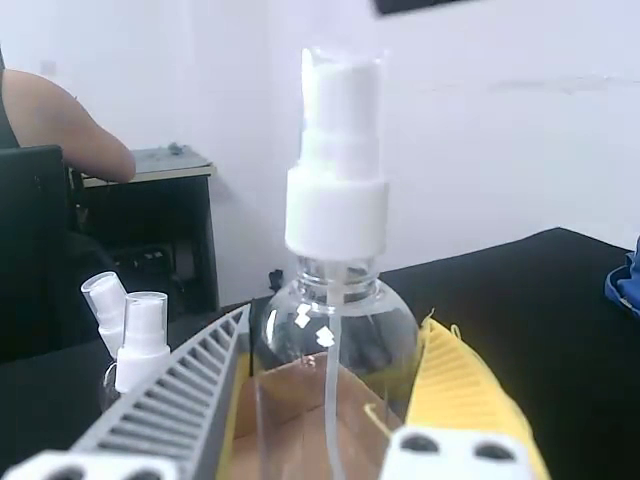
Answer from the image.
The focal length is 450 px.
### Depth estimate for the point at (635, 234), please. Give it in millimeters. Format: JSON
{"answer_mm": 714}

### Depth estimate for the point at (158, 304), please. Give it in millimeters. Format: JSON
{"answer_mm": 197}

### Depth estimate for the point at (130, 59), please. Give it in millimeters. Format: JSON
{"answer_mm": 1711}

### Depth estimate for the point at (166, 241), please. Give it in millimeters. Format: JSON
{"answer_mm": 1763}

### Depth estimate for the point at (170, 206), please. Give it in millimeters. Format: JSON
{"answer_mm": 1736}

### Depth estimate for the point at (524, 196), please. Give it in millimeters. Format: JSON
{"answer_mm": 873}

